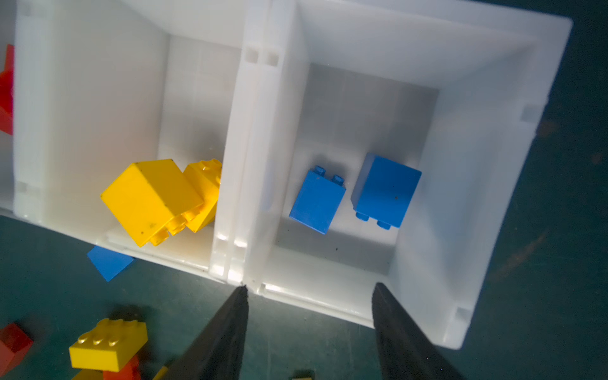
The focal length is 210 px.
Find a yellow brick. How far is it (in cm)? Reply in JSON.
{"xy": [203, 173], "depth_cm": 15.7}
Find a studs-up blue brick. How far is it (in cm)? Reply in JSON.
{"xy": [321, 193], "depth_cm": 16.3}
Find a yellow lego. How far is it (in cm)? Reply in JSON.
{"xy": [104, 349], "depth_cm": 18.9}
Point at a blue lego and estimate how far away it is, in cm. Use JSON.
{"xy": [110, 262], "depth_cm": 19.6}
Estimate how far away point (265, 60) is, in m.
0.097
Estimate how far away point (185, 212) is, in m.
0.138
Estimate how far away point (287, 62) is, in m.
0.102
